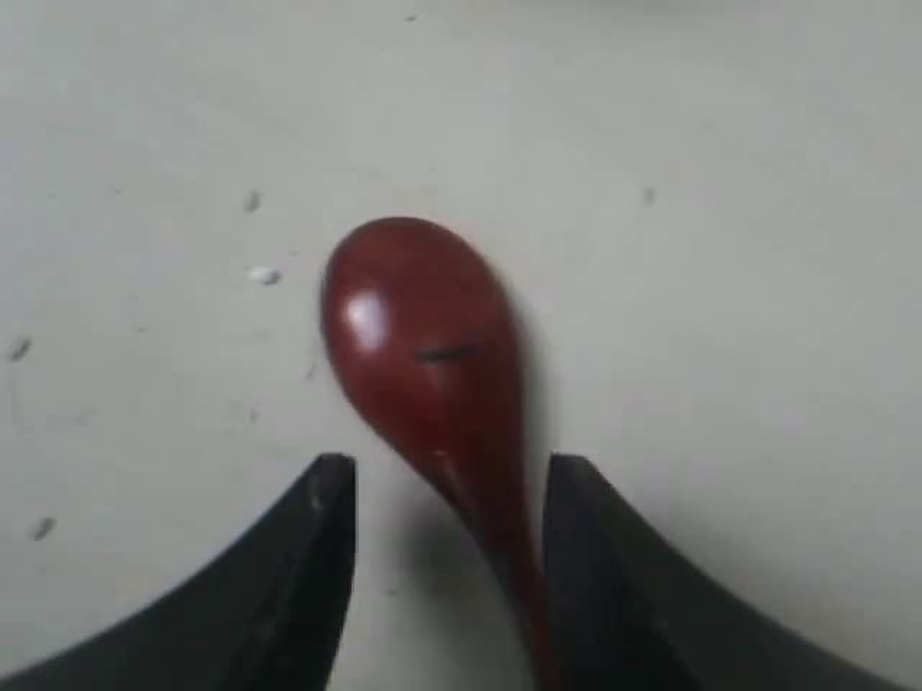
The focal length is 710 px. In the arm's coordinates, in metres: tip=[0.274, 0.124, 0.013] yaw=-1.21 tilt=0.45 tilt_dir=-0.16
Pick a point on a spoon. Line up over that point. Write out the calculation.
Spoon: pixel (421, 337)
Going straight down, the gripper lands at: (429, 479)
Error right in the image: about -0.003 m
Error up in the image: about 0.028 m
Image right, in the arm's axes = (cos(yaw), sin(yaw)) = (cos(-1.21), sin(-1.21)) = (0.353, -0.936)
Image up, in the arm's axes = (-sin(yaw), cos(yaw)) = (0.936, 0.353)
Move = error right * image right + error up * image up = -0.003 * (0.353, -0.936) + 0.028 * (0.936, 0.353) = (0.025, 0.013) m
Goal = tip + move = (0.274, 0.124) + (0.025, 0.013) = (0.299, 0.137) m
Distance to move = sqrt(0.025^2 + 0.013^2) = 0.028 m
Lined up already (within 0.02 m)? 0.028 >= 0.02, so no
